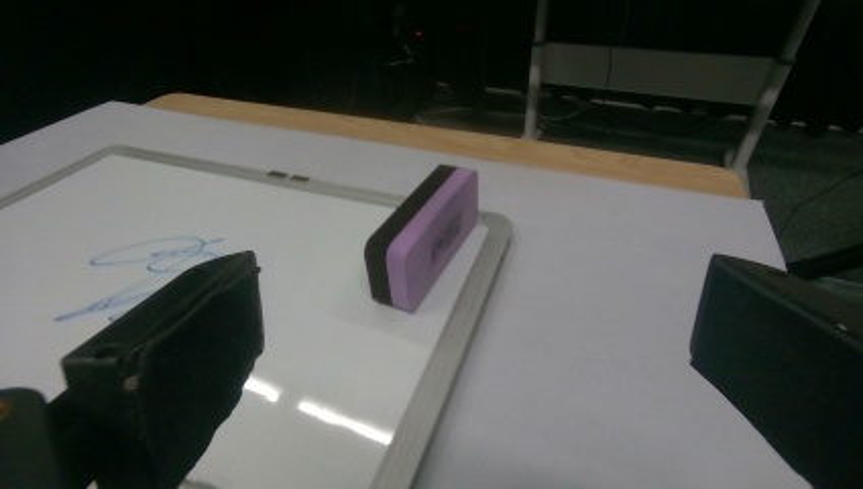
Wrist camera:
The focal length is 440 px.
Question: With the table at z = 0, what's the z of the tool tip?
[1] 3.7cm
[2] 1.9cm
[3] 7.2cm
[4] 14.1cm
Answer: [4]

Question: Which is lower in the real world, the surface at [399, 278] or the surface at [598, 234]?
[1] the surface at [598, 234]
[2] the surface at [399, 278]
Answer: [1]

